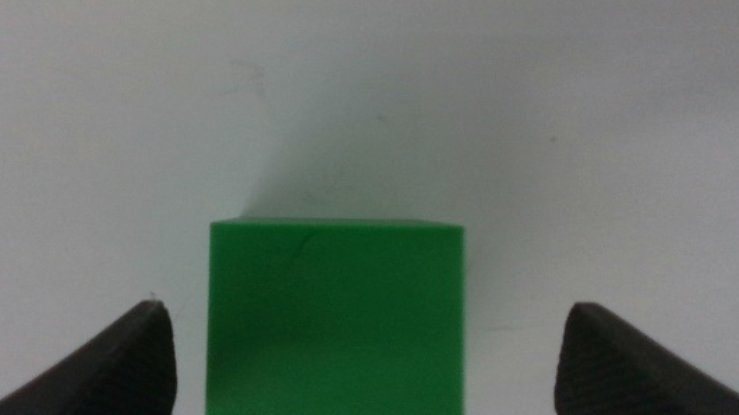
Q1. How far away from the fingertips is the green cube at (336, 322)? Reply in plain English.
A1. Measured at the fingertips, my distance to the green cube at (336, 322) is 11 millimeters.

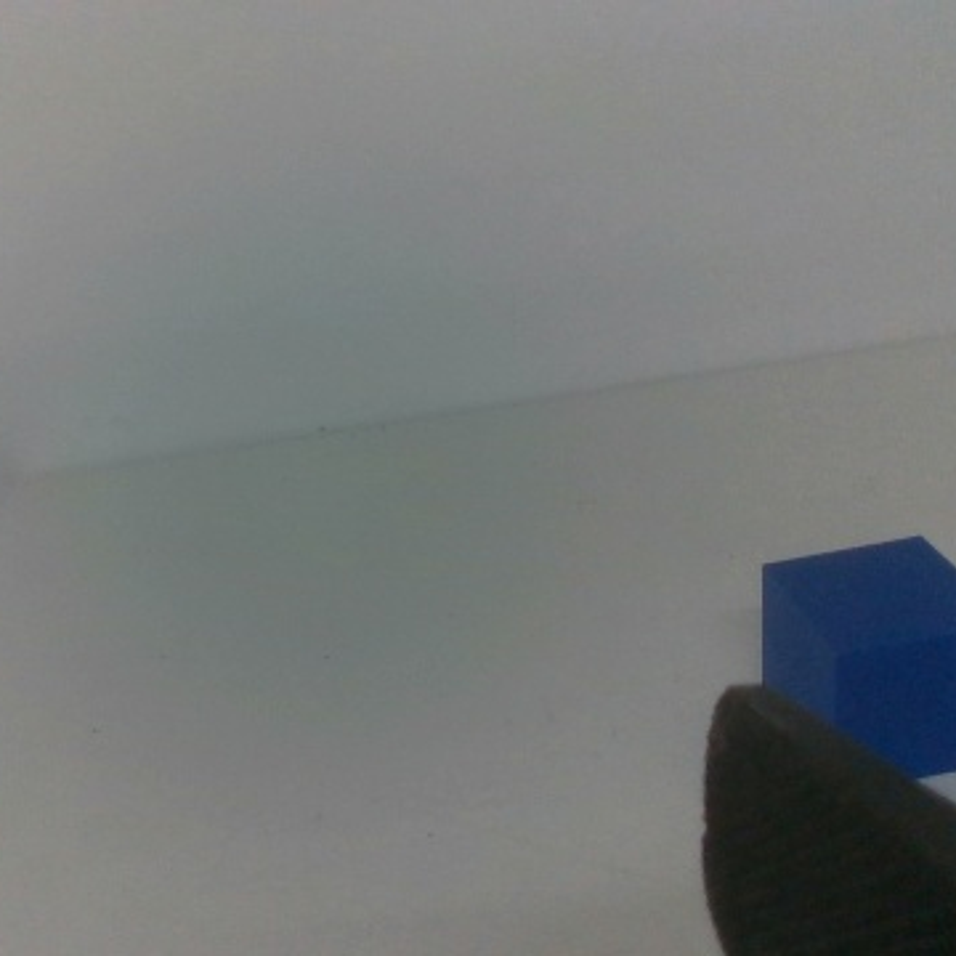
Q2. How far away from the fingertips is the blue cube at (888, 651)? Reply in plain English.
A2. Measured at the fingertips, my distance to the blue cube at (888, 651) is 266 millimeters.

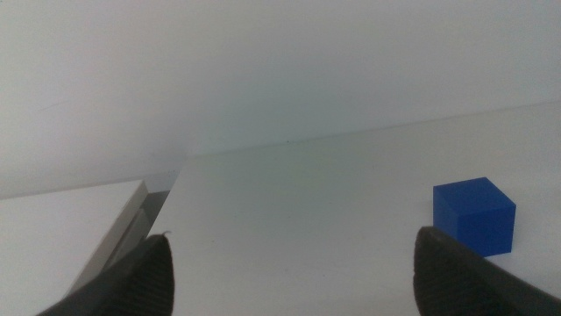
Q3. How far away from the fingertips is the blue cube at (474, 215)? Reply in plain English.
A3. Measured at the fingertips, my distance to the blue cube at (474, 215) is 266 millimeters.

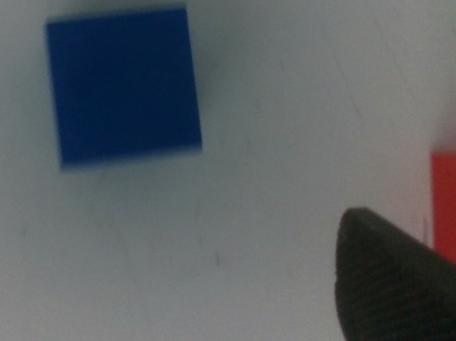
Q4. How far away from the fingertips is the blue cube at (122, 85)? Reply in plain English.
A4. Measured at the fingertips, my distance to the blue cube at (122, 85) is 91 millimeters.

